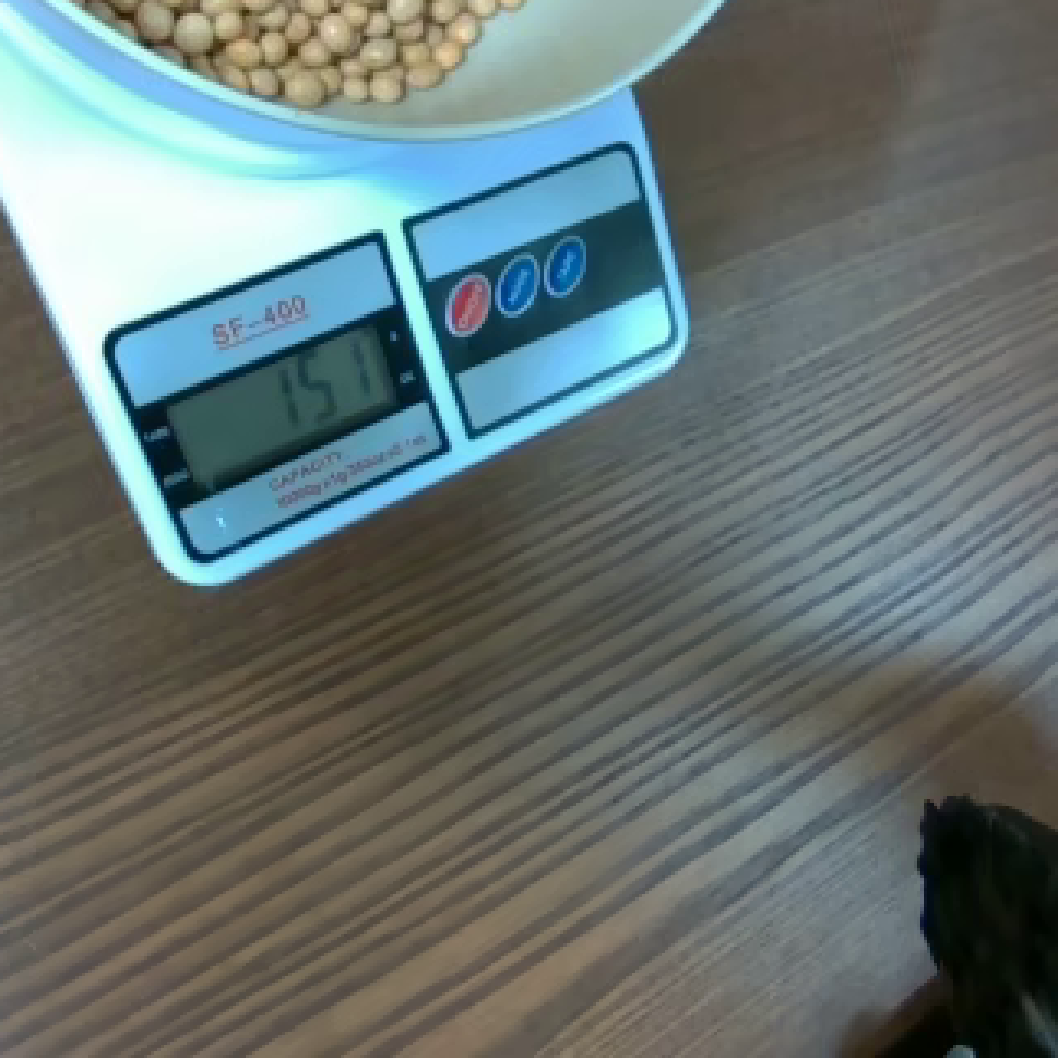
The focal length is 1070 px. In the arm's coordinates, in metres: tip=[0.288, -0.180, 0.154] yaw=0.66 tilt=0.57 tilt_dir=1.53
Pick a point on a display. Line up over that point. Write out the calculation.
Display: pixel (293, 404)
Spot straight below the gripper: (179, 592)
Offset right in the picture ≈ 0.023 m
Offset up in the picture ≈ 0.044 m
Picture right, in the arm's axes = (cos(yaw), sin(yaw)) = (cos(0.66), sin(0.66)) = (0.790, 0.613)
Picture up, in the arm's axes = (-sin(yaw), cos(yaw)) = (-0.613, 0.790)
Move = offset right × picture right + offset up × picture up = 0.023 × (0.790, 0.613) + 0.044 × (-0.613, 0.790) = (-0.009, 0.049) m
New position = tip + move = (0.288, -0.180) + (-0.009, 0.049) = (0.279, -0.131) m
Length of the move = √((-0.009)² + 0.049²) = 0.050 m
Lined up before moving (within 0.02 m)? 0.050 ≥ 0.02, so no
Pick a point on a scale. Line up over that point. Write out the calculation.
Scale: pixel (335, 325)
Spot straight below the gripper: (179, 592)
Offset right in the picture ≈ 0.032 m
Offset up in the picture ≈ 0.062 m
Picture right, in the arm's axes = (cos(yaw), sin(yaw)) = (cos(0.66), sin(0.66)) = (0.790, 0.613)
Picture up, in the arm's axes = (-sin(yaw), cos(yaw)) = (-0.613, 0.790)
Move = offset right × picture right + offset up × picture up = 0.032 × (0.790, 0.613) + 0.062 × (-0.613, 0.790) = (-0.013, 0.069) m
New position = tip + move = (0.288, -0.180) + (-0.013, 0.069) = (0.275, -0.111) m
Length of the move = √((-0.013)² + 0.069²) = 0.070 m
Lined up before moving (within 0.02 m)? 0.070 ≥ 0.02, so no
